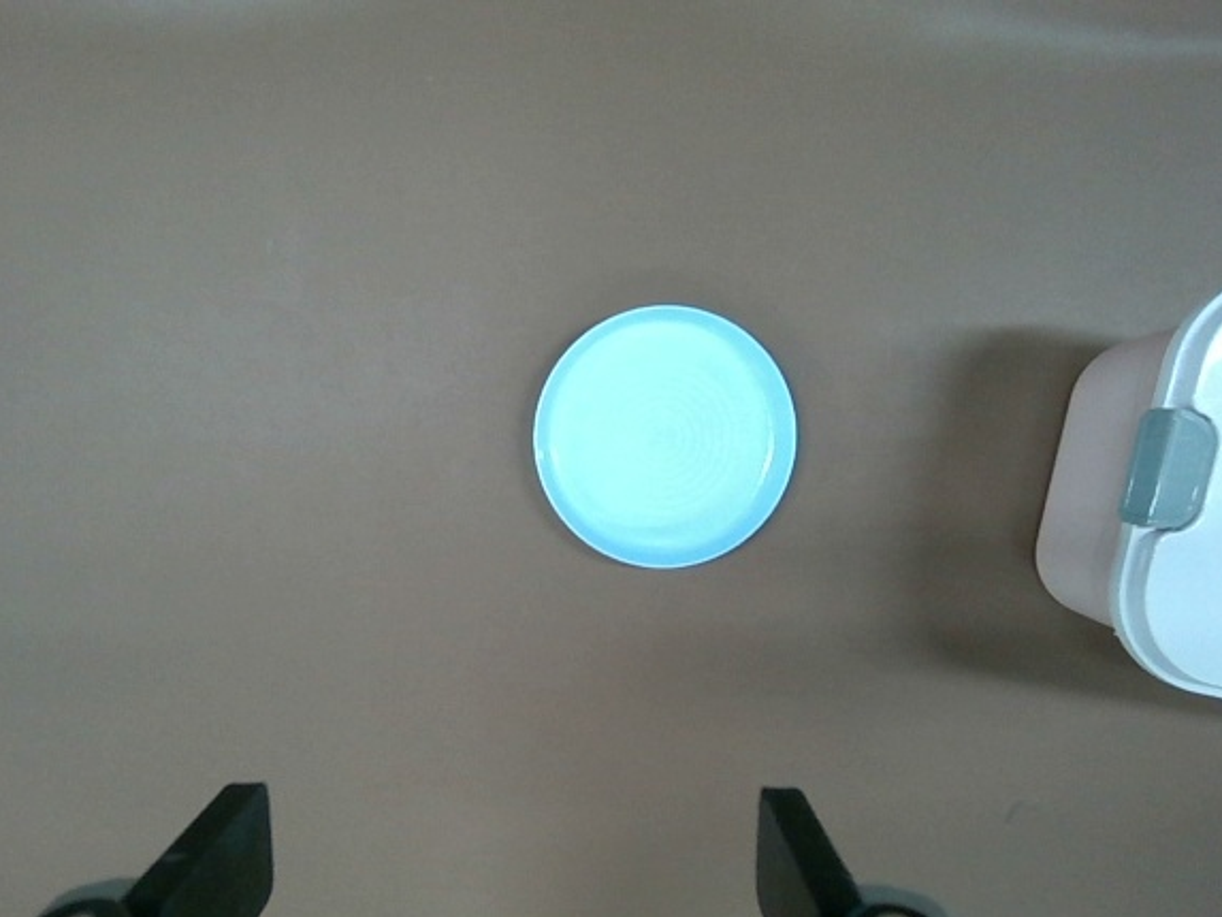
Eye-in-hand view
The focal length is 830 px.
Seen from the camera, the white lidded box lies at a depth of 0.45 m.
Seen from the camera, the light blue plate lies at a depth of 0.60 m.
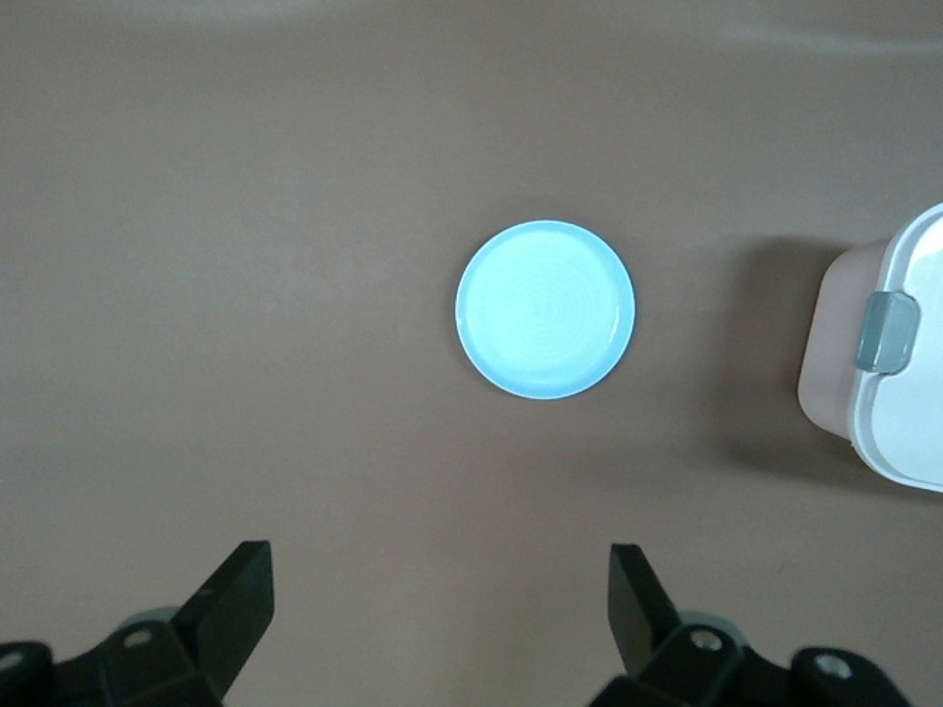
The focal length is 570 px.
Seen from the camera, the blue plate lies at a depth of 0.61 m.
